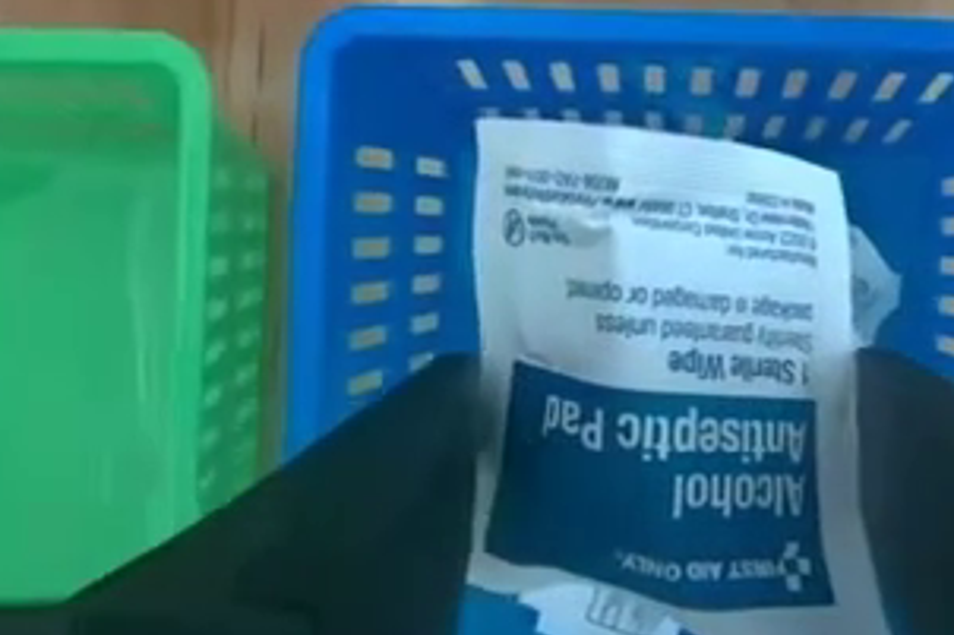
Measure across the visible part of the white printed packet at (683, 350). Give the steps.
True span ~ 5.0 cm
Endpoints: (679, 619), (687, 136)
Span in the image = sqrt((687 - 679)**2 + (619 - 136)**2) = 483 px
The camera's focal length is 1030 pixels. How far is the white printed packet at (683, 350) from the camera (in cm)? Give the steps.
Depth = focal length * true span / span in the image = 1030 * 5.0 / 483 = 10.7 cm
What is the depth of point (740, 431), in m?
0.106
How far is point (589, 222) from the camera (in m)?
0.103
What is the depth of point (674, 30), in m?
0.139
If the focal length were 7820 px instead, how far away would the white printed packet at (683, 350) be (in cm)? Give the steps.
Depth = focal length * true span / span in the image = 7820 * 5.0 / 483 = 81.0 cm
